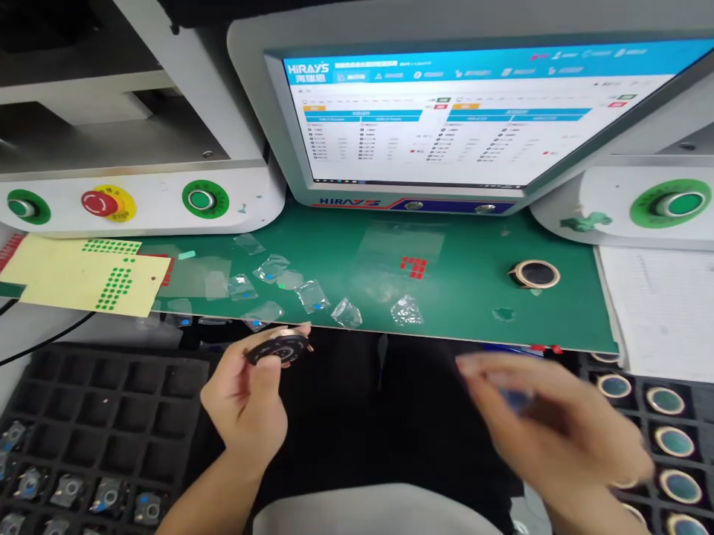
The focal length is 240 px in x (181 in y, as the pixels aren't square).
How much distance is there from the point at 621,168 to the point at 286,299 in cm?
38.1

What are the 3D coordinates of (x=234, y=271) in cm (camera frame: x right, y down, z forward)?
(-16.8, 0.7, 30.2)

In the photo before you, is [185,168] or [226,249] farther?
[226,249]

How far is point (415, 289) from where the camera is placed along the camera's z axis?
0.303 m

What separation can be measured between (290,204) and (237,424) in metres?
0.325

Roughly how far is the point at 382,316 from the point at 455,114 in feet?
0.814

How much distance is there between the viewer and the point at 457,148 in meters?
0.213

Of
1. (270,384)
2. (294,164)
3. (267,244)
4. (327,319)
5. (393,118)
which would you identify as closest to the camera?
(270,384)

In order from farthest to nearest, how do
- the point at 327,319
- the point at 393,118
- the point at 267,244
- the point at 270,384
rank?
the point at 267,244 → the point at 327,319 → the point at 393,118 → the point at 270,384

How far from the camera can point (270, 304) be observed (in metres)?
0.287

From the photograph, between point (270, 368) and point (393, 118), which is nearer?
point (270, 368)

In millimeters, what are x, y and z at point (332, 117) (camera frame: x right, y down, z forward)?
(-20, -152, 182)

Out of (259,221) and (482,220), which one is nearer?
(259,221)

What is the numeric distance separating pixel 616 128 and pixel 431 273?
200 mm

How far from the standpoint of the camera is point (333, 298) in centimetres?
29.3

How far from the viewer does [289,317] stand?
0.934 feet

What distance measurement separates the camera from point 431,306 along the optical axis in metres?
0.299

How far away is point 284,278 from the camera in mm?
301

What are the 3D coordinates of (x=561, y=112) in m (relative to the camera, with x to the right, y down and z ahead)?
(0.133, -0.137, 0.181)

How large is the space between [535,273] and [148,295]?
0.488 m

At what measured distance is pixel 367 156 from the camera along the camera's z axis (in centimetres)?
22.5

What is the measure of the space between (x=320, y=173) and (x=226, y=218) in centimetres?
13.8

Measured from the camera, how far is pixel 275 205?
12.04 inches
